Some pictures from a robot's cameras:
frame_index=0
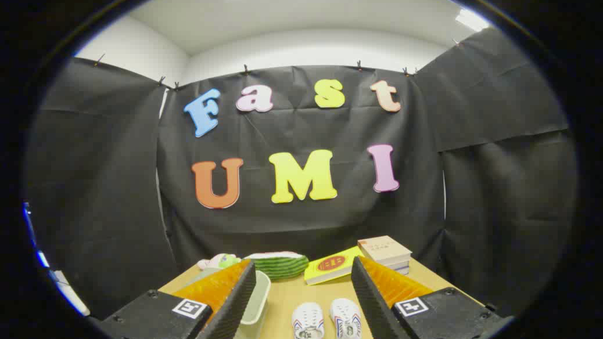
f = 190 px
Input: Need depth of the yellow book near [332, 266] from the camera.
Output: Approx. 0.684 m.
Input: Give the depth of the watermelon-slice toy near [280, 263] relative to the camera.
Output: Approx. 0.666 m.
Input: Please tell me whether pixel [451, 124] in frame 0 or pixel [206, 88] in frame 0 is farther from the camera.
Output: Pixel [206, 88] in frame 0.
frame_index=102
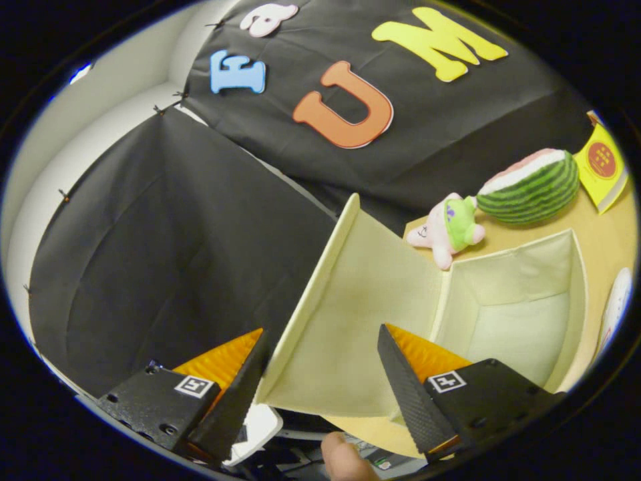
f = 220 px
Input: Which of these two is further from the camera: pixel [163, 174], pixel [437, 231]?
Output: Pixel [163, 174].
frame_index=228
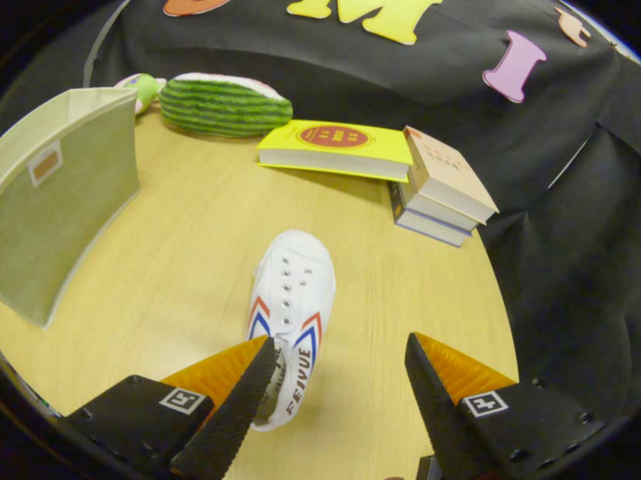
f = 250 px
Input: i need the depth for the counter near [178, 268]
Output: Approx. 0.246 m.
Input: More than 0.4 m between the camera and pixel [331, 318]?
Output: No.
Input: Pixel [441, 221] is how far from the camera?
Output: Approx. 0.416 m.
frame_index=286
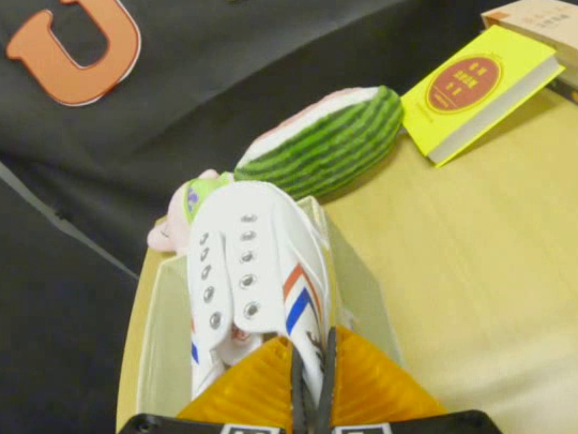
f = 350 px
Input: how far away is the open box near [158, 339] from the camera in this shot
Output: Approx. 0.294 m.
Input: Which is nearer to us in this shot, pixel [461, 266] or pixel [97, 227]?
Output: Pixel [461, 266].
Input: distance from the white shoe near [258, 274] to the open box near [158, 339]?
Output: Approx. 0.209 m.
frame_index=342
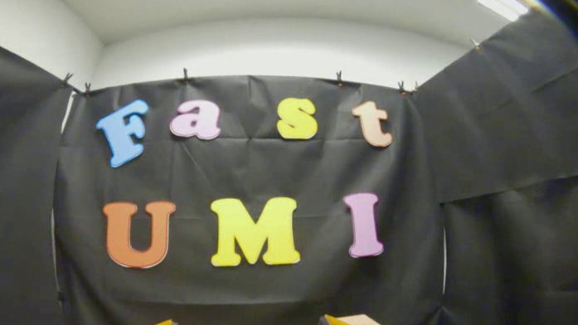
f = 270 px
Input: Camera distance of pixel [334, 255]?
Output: Approx. 1.002 m.
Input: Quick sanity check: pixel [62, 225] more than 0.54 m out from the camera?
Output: Yes.
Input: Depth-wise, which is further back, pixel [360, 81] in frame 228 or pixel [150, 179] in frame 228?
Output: Pixel [360, 81] in frame 228.
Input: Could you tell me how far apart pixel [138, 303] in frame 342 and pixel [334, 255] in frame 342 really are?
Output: Approx. 0.830 m.
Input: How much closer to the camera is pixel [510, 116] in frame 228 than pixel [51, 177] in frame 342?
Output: 0.329 m.
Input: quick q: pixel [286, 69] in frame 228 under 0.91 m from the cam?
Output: Yes.
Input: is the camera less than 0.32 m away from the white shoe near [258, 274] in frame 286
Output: Yes.
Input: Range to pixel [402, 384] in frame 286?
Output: Approx. 0.094 m.
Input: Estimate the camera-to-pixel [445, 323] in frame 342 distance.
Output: Approx. 0.904 m.
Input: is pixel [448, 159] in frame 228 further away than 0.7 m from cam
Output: No.
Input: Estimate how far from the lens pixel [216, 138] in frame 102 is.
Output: Approx. 0.761 m.
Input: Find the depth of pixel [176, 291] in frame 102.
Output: Approx. 0.580 m.
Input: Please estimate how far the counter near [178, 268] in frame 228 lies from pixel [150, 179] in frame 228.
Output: Approx. 0.193 m.
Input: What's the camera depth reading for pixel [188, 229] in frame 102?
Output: Approx. 0.651 m.
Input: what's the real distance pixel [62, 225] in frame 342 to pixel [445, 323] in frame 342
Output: Approx. 1.879 m.
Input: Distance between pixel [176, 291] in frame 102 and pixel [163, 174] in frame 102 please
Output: Approx. 0.512 m.
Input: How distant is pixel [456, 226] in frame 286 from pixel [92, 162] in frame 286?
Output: Approx. 0.784 m.
